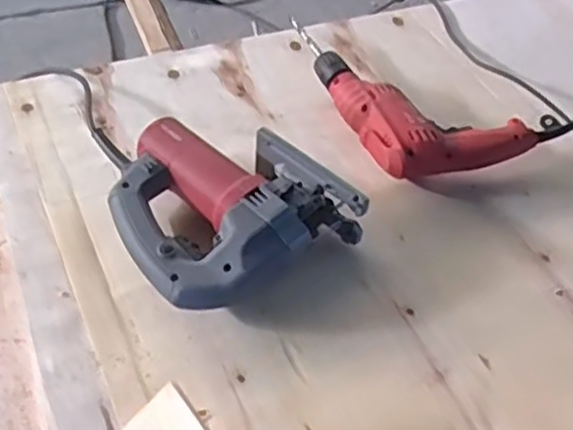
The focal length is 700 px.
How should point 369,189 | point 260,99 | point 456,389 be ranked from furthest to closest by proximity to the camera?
point 260,99 > point 369,189 > point 456,389

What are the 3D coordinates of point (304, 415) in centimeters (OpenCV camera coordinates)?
(1.6, 18.3, 64.1)

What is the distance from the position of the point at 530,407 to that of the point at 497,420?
0.120ft

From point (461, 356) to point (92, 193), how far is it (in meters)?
0.440

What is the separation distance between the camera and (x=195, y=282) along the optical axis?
2.201 feet

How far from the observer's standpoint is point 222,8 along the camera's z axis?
148.8 cm

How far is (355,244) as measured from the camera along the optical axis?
2.505 ft

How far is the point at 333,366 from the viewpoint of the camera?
2.228 ft

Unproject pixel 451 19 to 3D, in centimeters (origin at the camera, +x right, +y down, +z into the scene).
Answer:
(24.9, -29.6, 106.9)

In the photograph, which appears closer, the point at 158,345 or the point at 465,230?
the point at 158,345

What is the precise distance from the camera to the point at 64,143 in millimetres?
853

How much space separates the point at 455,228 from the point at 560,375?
0.639ft

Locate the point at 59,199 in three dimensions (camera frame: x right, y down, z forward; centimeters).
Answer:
(-25.8, -1.7, 79.4)

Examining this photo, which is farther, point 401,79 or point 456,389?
point 401,79

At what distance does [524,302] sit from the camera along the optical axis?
74.7cm

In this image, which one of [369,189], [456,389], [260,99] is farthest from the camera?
[260,99]

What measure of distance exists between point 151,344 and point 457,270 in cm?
33.4

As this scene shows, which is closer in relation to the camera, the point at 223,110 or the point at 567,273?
the point at 567,273

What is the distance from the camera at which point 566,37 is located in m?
1.032

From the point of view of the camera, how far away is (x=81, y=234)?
76.4 centimetres

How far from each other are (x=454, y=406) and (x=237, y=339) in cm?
21.5

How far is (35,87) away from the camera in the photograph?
91.2cm

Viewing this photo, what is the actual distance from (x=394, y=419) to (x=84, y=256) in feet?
1.179
